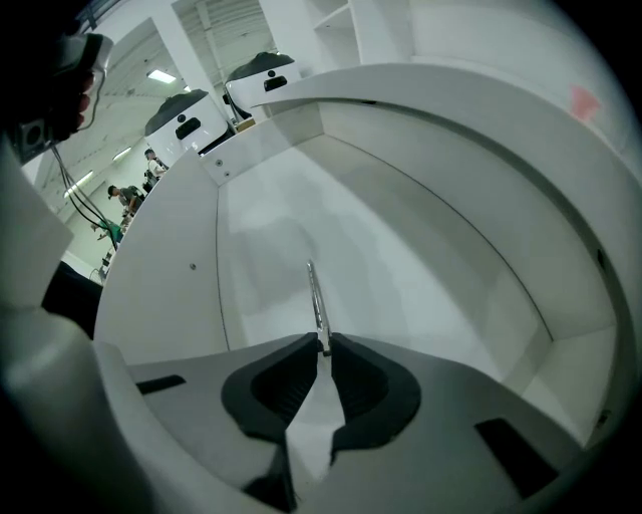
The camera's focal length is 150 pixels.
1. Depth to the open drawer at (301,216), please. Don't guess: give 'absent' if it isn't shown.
7.3 in
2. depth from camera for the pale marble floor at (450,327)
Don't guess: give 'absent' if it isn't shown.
absent
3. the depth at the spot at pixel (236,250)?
7.2 in
